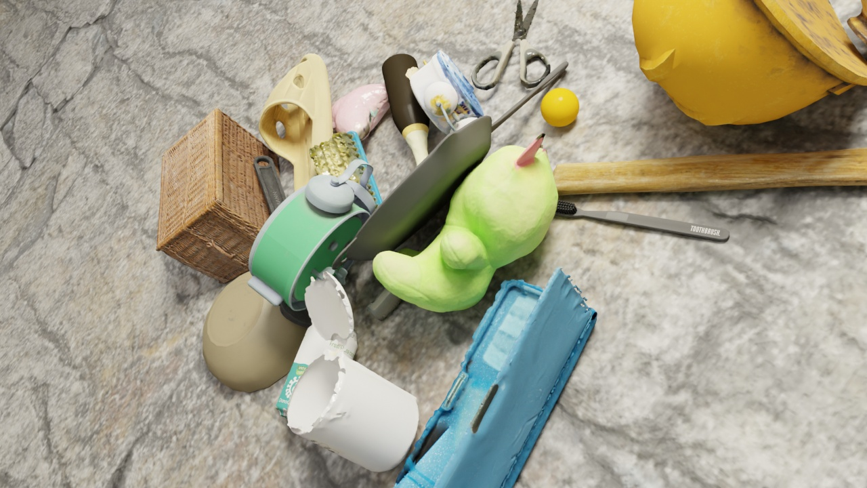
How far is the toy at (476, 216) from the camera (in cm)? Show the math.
Opposite edges: (378, 281), (543, 135)
True span parallel to the image plane ≈ 20.6 cm
Span in the image = √((543 - 378)² + (281 - 135)²) = 220 px
Focal length ≈ 620 px
Distance from the camera = focal length · true span / span in the image = 620 · 20.6 / 220 = 58.1 cm
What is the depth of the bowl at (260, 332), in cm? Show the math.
Opposite edges: (213, 300), (288, 373)
True span parallel to the image plane ≈ 11.9 cm
Span in the image = √((288 - 213)² + (373 - 300)²) = 105 px
Distance from the camera = focal length · true span / span in the image = 620 · 11.9 / 105 = 70.3 cm
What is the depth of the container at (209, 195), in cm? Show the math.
Opposite edges: (220, 110), (220, 283)
True span parallel to the image plane ≈ 22.5 cm
Span in the image = 283 - 110 = 173 px
Distance from the camera = focal length · true span / span in the image = 620 · 22.5 / 173 = 80.6 cm
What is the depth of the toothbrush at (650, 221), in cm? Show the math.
Opposite edges: (557, 207), (729, 236)
True span parallel to the image plane ≈ 15.9 cm
Span in the image = √((729 - 557)² + (236 - 207)²) = 174 px
Distance from the camera = focal length · true span / span in the image = 620 · 15.9 / 174 = 56.7 cm
